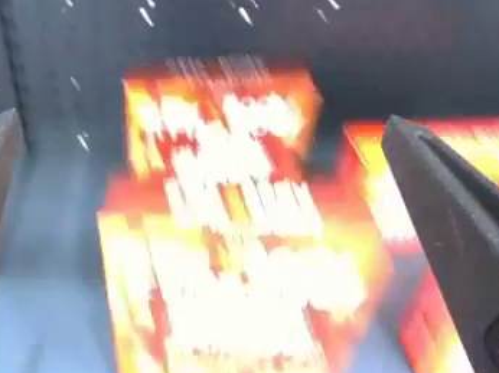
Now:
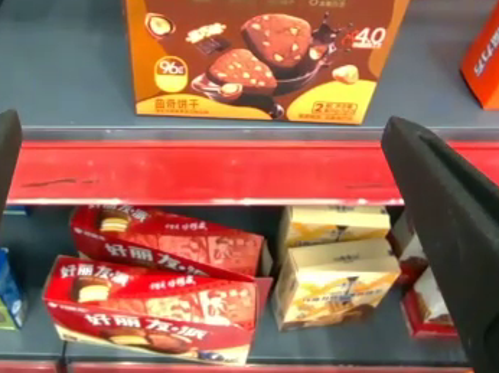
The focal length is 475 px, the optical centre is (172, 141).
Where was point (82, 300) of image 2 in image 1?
out of view
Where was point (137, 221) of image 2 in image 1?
out of view
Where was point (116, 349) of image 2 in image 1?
out of view
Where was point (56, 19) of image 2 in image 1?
[51, 274]
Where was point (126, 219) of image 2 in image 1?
out of view
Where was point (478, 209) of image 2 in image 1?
on the gripper
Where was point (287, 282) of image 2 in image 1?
out of view
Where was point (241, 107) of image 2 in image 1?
out of view
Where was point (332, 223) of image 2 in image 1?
out of view
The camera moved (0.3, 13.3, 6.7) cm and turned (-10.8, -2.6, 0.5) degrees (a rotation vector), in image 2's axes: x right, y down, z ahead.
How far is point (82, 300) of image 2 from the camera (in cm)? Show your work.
Match in image 1: out of view, so can't triangulate
Depth by eye ≈ 52.1 cm
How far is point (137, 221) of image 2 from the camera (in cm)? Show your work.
Match in image 1: out of view, so can't triangulate
Depth by eye ≈ 57.4 cm
